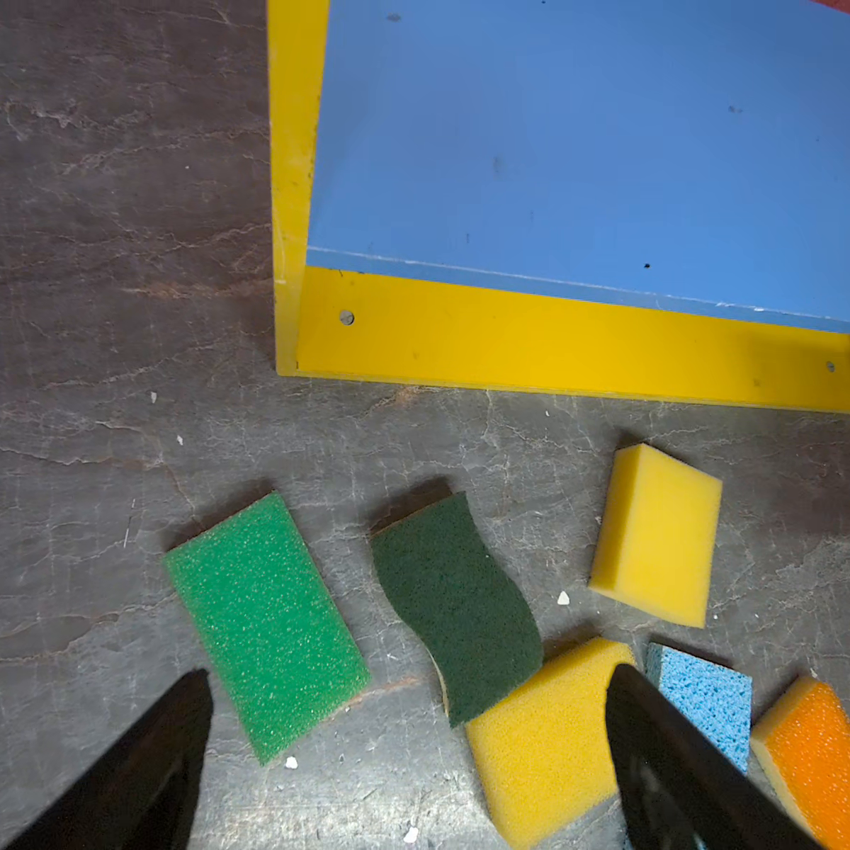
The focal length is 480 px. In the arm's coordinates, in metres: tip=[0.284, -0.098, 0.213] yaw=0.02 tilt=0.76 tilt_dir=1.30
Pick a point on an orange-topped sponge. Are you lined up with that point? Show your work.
Orange-topped sponge: pixel (807, 745)
Going straight down, the gripper lands at: (324, 603)
Offset right in the image ≈ 0.331 m
Offset up in the image ≈ -0.097 m
Image right, in the arm's axes = (cos(yaw), sin(yaw)) = (cos(0.02), sin(0.02)) = (1.000, 0.020)
Image up, in the arm's axes = (-sin(yaw), cos(yaw)) = (-0.020, 1.000)
Move = offset right × image right + offset up × image up = 0.331 × (1.000, 0.020) + (-0.097) × (-0.020, 1.000) = (0.333, -0.090) m
Goal = tip + move = (0.284, -0.098) + (0.333, -0.090) = (0.617, -0.188) m
Distance to move = √(0.333² + (-0.090)²) = 0.345 m
Lined up (within 0.02 m)? 0.345 ≥ 0.02, so no
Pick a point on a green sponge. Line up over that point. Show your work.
Green sponge: pixel (246, 576)
Going straight down, the gripper lands at: (324, 603)
Offset right in the image ≈ -0.043 m
Offset up in the image ≈ 0.014 m
Image right, in the arm's axes = (cos(yaw), sin(yaw)) = (cos(0.02), sin(0.02)) = (1.000, 0.020)
Image up, in the arm's axes = (-sin(yaw), cos(yaw)) = (-0.020, 1.000)
Move = offset right × image right + offset up × image up = -0.043 × (1.000, 0.020) + 0.014 × (-0.020, 1.000) = (-0.043, 0.013) m
Goal = tip + move = (0.284, -0.098) + (-0.043, 0.013) = (0.241, -0.085) m
Distance to move = √((-0.043)² + 0.013²) = 0.045 m
Lined up before moving (within 0.02 m)? 0.045 ≥ 0.02, so no
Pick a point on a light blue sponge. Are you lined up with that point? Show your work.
Light blue sponge: pixel (708, 692)
Going straight down, the gripper lands at: (324, 603)
Offset right in the image ≈ 0.260 m
Offset up in the image ≈ -0.062 m
Image right, in the arm's axes = (cos(yaw), sin(yaw)) = (cos(0.02), sin(0.02)) = (1.000, 0.020)
Image up, in the arm's axes = (-sin(yaw), cos(yaw)) = (-0.020, 1.000)
Move = offset right × image right + offset up × image up = 0.260 × (1.000, 0.020) + (-0.062) × (-0.020, 1.000) = (0.261, -0.057) m
Goal = tip + move = (0.284, -0.098) + (0.261, -0.057) = (0.545, -0.155) m
Distance to move = √(0.261² + (-0.057)²) = 0.267 m
Lined up (within 0.02 m)? 0.267 ≥ 0.02, so no
